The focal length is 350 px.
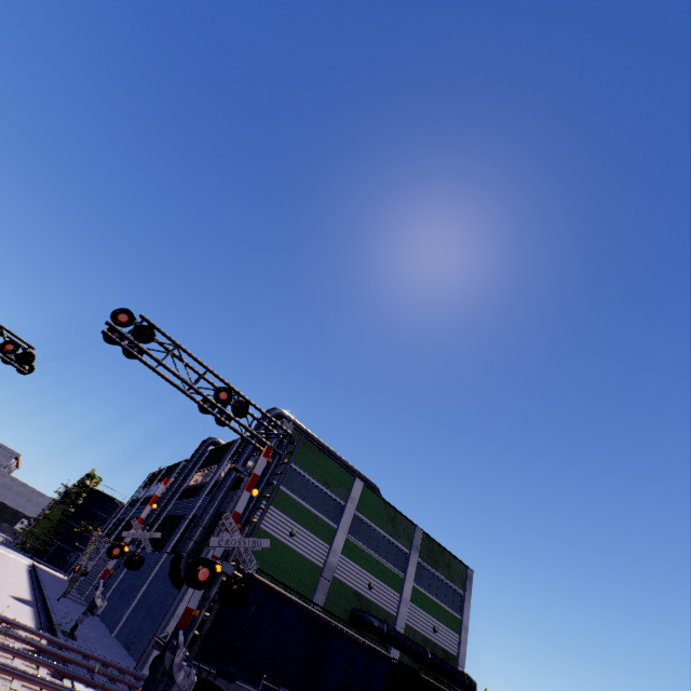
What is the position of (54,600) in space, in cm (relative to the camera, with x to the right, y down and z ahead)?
(-1995, 1751, 2369)

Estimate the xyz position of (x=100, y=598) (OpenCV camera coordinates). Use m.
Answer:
(-11.89, 12.31, 16.80)

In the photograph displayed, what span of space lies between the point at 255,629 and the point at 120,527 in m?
37.2

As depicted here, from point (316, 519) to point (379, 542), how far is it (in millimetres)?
6657

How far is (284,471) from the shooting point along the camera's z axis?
1348 centimetres

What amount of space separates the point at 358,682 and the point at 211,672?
826cm

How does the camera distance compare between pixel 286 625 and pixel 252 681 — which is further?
pixel 286 625

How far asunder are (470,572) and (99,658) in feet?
101

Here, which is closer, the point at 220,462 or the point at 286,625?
the point at 286,625

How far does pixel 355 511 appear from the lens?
91.2 feet

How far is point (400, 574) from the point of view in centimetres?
2838

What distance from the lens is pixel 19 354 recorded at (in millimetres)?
16516

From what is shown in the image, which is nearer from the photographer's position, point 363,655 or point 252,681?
point 252,681

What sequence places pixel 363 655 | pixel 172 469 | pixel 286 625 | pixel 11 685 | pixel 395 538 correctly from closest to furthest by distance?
1. pixel 11 685
2. pixel 286 625
3. pixel 363 655
4. pixel 395 538
5. pixel 172 469

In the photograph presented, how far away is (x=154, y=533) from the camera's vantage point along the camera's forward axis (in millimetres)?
19234

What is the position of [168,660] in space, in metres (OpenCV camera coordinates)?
(-4.56, 8.13, 8.92)

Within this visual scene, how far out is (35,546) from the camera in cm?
5541

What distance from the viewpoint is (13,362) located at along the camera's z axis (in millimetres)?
17156

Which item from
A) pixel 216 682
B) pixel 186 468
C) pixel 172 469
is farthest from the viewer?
pixel 172 469

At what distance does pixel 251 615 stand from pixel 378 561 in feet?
46.9

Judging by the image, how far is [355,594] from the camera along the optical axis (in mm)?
25234

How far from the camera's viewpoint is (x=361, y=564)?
26406mm

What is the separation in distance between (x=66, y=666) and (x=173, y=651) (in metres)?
5.43
